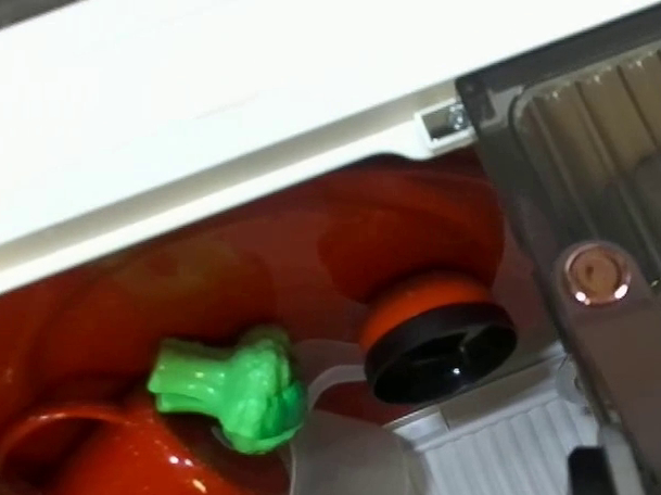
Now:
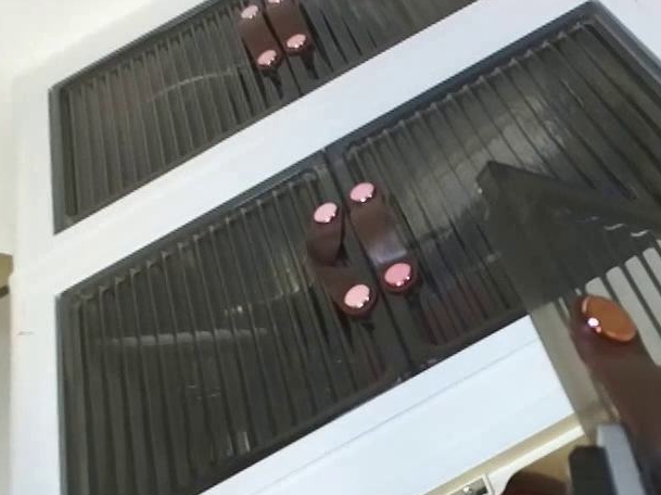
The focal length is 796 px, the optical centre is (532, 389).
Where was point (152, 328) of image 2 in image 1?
out of view
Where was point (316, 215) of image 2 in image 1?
out of view
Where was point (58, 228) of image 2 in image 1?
out of view
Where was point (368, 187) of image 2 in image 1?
out of view
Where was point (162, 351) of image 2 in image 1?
out of view
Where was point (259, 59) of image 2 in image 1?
out of view
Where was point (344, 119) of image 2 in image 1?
out of view
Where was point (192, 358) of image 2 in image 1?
out of view
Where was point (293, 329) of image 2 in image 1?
out of view
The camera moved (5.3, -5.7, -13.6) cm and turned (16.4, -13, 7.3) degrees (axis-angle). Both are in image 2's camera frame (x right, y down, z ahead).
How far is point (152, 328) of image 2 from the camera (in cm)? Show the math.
In image 1: out of view, so can't triangulate
Depth by eye ≈ 47.4 cm
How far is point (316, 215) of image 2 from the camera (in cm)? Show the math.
In image 1: out of view, so can't triangulate
Depth by eye ≈ 47.4 cm
